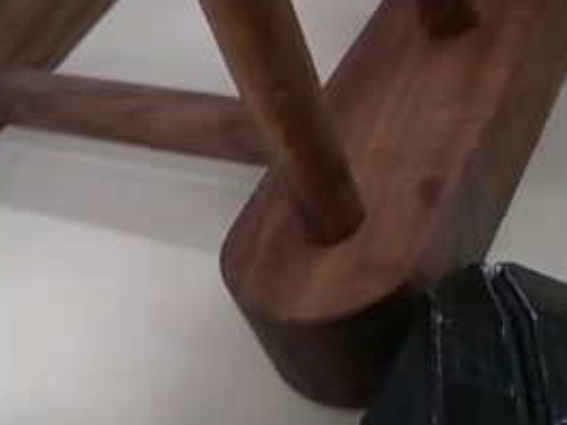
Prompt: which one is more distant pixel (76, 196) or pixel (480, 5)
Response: pixel (76, 196)

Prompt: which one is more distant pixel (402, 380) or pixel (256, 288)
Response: pixel (256, 288)

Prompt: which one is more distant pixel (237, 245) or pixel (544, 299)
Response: pixel (237, 245)

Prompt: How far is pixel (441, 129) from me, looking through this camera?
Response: 0.105 m

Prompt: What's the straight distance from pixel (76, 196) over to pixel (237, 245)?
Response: 0.056 m

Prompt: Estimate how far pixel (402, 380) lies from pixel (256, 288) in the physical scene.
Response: 0.030 m

